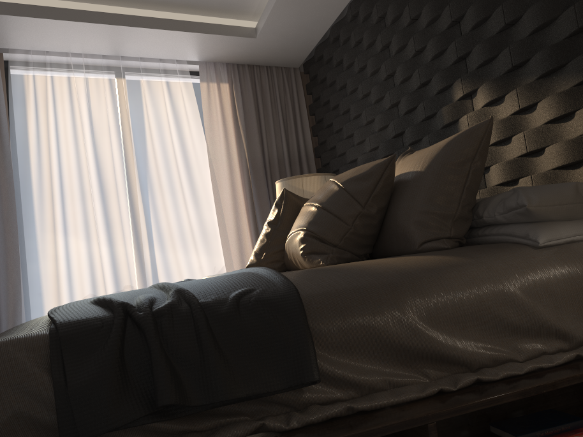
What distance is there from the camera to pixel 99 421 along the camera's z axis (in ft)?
3.91

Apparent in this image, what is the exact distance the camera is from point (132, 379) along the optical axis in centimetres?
125

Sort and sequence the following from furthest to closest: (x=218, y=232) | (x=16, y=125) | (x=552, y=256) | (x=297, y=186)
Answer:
(x=218, y=232) → (x=16, y=125) → (x=297, y=186) → (x=552, y=256)

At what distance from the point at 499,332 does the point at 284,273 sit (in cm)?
68

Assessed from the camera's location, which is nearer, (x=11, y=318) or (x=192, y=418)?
(x=192, y=418)

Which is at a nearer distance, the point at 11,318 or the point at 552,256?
the point at 552,256

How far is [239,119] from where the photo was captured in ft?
16.3

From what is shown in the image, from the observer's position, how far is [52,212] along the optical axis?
4290 millimetres

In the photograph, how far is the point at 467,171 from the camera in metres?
2.04

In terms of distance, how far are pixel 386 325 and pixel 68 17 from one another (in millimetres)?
3490

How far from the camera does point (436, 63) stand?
309 cm

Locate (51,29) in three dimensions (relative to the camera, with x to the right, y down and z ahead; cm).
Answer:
(-166, -132, 407)

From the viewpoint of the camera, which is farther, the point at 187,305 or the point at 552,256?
the point at 552,256

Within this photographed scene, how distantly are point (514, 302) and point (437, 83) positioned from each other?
1799 millimetres

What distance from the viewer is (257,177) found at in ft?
16.3

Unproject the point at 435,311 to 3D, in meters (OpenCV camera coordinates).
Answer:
(0.39, 0.25, 1.50)

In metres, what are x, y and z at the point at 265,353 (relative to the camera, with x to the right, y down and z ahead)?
(-0.06, 0.32, 1.33)

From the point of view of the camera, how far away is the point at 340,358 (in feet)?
4.63

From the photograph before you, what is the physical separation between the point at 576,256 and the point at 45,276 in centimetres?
366

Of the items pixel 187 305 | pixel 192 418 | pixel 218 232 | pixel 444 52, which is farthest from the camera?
pixel 218 232

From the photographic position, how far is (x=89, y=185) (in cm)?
440

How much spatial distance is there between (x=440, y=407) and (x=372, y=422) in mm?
168

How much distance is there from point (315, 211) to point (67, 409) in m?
1.23
